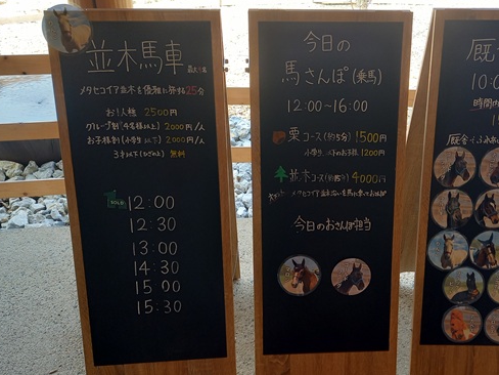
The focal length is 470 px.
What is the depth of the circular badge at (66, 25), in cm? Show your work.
Endpoints: (41, 29), (91, 29)
Physical span: about 13.1 cm
Apparent span = 91 - 41 = 50 px
Distance from the camera = focal length * physical span / apparent span = 470 * 13.1 / 50 = 123.1 cm
